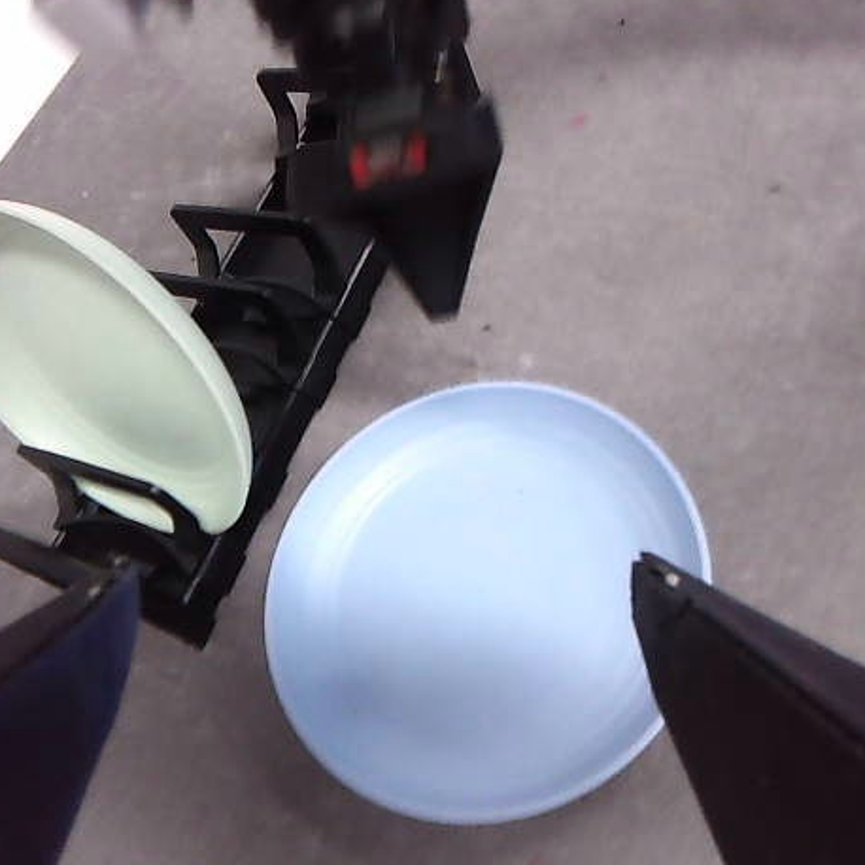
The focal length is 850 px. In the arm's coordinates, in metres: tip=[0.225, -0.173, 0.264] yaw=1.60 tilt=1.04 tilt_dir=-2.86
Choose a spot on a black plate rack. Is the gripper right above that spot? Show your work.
Black plate rack: at (316, 337)
Where the gripper would land: (658, 853)
Offset right in the image: about -0.132 m
Offset up in the image: about 0.263 m
Image right, in the arm's axes = (cos(yaw), sin(yaw)) = (cos(1.60), sin(1.60)) = (-0.029, 1.000)
Image up, in the arm's axes = (-sin(yaw), cos(yaw)) = (-1.000, -0.029)
Move = offset right * image right + offset up * image up = -0.132 * (-0.029, 1.000) + 0.263 * (-1.000, -0.029) = (-0.259, -0.140) m
Target = tip + move = (0.225, -0.173) + (-0.259, -0.140) = (-0.034, -0.313) m
Distance to move = sqrt((-0.259)^2 + (-0.140)^2) = 0.294 m
Lined up (within 0.02 m)? 0.294 >= 0.02, so no
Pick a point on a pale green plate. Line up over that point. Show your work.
Pale green plate: at (82, 356)
Where the gripper would land: (658, 853)
Offset right in the image: about -0.227 m
Offset up in the image: about 0.227 m
Image right, in the arm's axes = (cos(yaw), sin(yaw)) = (cos(1.60), sin(1.60)) = (-0.029, 1.000)
Image up, in the arm's axes = (-sin(yaw), cos(yaw)) = (-1.000, -0.029)
Move = offset right * image right + offset up * image up = -0.227 * (-0.029, 1.000) + 0.227 * (-1.000, -0.029) = (-0.220, -0.234) m
Target = tip + move = (0.225, -0.173) + (-0.220, -0.234) = (0.005, -0.407) m
Distance to move = sqrt((-0.220)^2 + (-0.234)^2) = 0.321 m
Already lined up (within 0.02 m)? 0.321 >= 0.02, so no
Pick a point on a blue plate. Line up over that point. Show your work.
Blue plate: at (486, 592)
Where the gripper would land: (658, 853)
Offset right in the image: about -0.054 m
Offset up in the image: about 0.108 m
Image right, in the arm's axes = (cos(yaw), sin(yaw)) = (cos(1.60), sin(1.60)) = (-0.029, 1.000)
Image up, in the arm's axes = (-sin(yaw), cos(yaw)) = (-1.000, -0.029)
Move = offset right * image right + offset up * image up = -0.054 * (-0.029, 1.000) + 0.108 * (-1.000, -0.029) = (-0.106, -0.057) m
Target = tip + move = (0.225, -0.173) + (-0.106, -0.057) = (0.119, -0.230) m
Distance to move = sqrt((-0.106)^2 + (-0.057)^2) = 0.120 m
Already lined up (within 0.02 m)? 0.120 >= 0.02, so no
